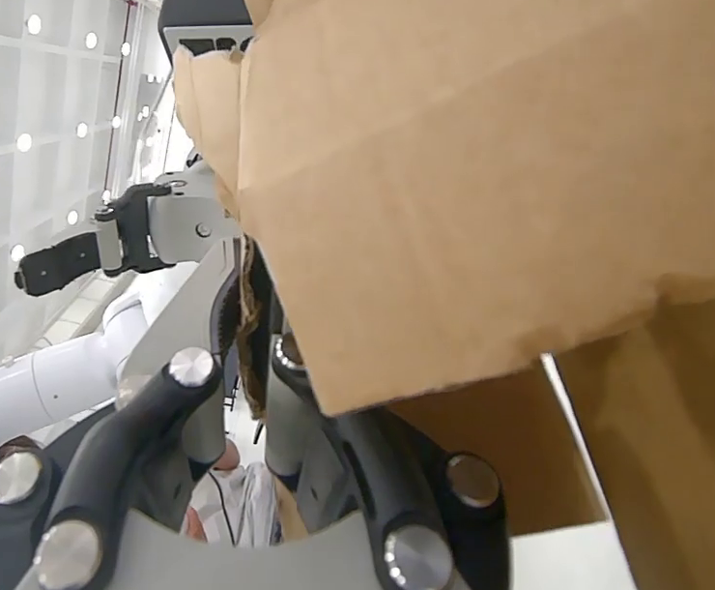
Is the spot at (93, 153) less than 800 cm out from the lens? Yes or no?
yes
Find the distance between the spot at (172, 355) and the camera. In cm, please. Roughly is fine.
Close to 9 cm.
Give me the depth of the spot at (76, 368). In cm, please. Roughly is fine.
The spot at (76, 368) sits about 48 cm away.
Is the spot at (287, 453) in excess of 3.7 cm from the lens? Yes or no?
yes
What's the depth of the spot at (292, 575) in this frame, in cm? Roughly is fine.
6 cm.
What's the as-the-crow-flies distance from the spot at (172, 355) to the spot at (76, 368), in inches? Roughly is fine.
It's about 19 in.
